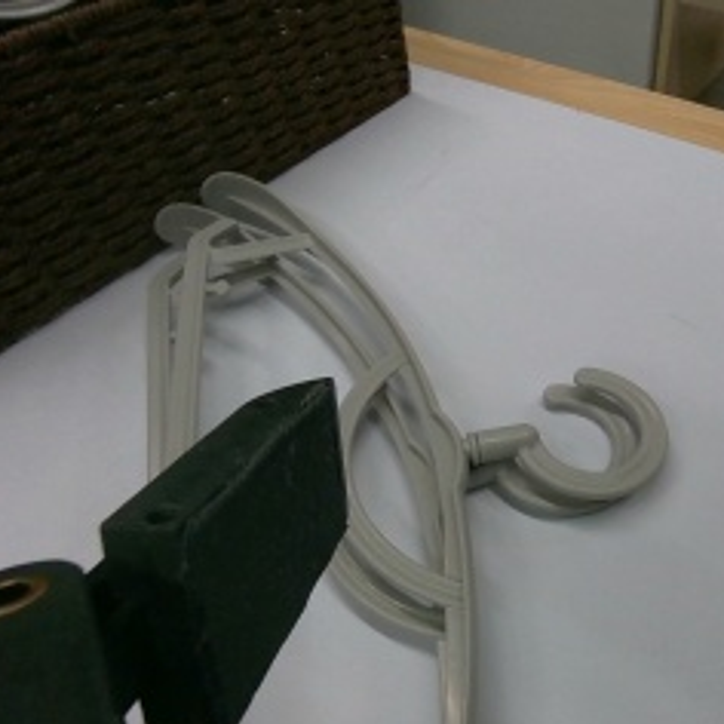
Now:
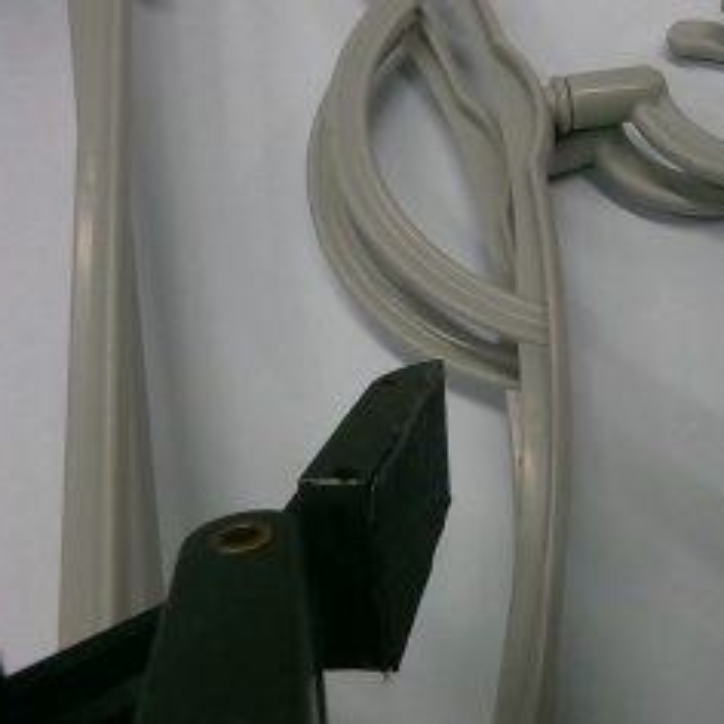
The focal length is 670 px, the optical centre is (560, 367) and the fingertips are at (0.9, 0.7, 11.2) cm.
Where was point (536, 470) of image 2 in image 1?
[455, 696]
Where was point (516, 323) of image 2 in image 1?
[444, 595]
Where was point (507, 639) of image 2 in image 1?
out of view
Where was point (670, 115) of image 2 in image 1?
[541, 454]
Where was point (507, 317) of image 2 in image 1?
[438, 591]
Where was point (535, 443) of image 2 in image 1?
[454, 675]
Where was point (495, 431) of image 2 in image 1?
[430, 671]
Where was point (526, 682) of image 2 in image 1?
out of view
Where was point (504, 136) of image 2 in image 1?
[436, 467]
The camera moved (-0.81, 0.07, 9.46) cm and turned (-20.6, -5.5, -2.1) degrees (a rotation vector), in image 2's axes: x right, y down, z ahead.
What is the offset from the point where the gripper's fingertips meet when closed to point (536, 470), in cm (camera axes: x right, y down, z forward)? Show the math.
Same point in image 1: (455, 696)
Lens distortion: too large to triangulate
Estimated depth ≈ 13.3 cm
Right of the camera = (x - centre x) × depth / focal length = (536 - 560) × 13.3 / 670 = -0.5 cm
Down from the camera = (y - centre y) × depth / focal length = (470 - 367) × 13.3 / 670 = 2.0 cm
Offset = (right, down, depth) - fingertips = (-0.5, 2.0, 13.3) - (0.9, 0.7, 11.2) = (-1.4, 1.3, 2.1) cm
Between the fingers? no
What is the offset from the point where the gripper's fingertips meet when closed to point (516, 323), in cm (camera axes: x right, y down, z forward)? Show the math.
Same point in image 1: (444, 595)
Lens distortion: small
Corrected for the turn = (444, 595) rotated by (20.6, 5.5, 2.1) degrees = (511, 342)
Disparity in y = 342 - 323 = 19 px
Pixels from centre = 342 - 367 = -25 px
Depth = (focal length × move down - pixels from centre × move ahead) / disparity = (670 × 0.07 - (-25) × 9.46) / 19 = (46.9 - (-236.5)) / 19 = 283.4 / 19 = 14.9 cm
Right of the camera = (x - centre x) × depth / focal length = (516 - 560) × 14.9 / 670 = -1.0 cm
Down from the camera = (y - centre y) × depth / focal length = (323 - 367) × 14.9 / 670 = -1.0 cm
Offset = (right, down, depth) - fingertips = (-1.0, -1.0, 14.9) - (0.9, 0.7, 11.2) = (-1.9, -1.7, 3.7) cm
Between the fingers? no
